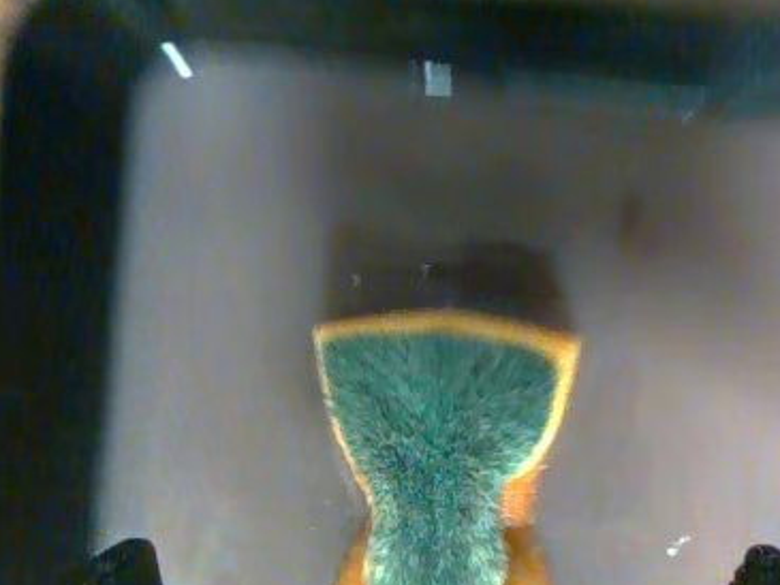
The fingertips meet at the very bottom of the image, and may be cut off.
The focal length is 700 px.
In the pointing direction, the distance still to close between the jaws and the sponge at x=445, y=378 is 4.8 cm.
